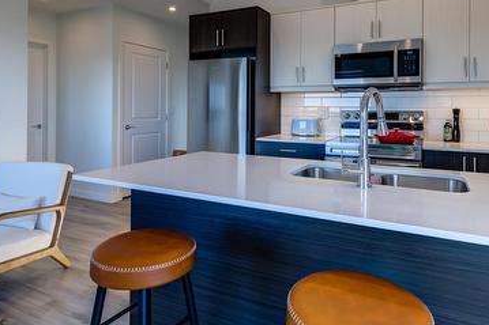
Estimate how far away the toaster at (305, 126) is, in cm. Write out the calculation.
Endpoints: (290, 127), (320, 127)
Actual size ≈ 33.5 cm
Size in pixels = 320 − 290 = 30 px
Focal length ≈ 340 px
Distance = focal length × actual size ÷ size in pixels = 340 × 33.5 ÷ 30 = 379.7 cm
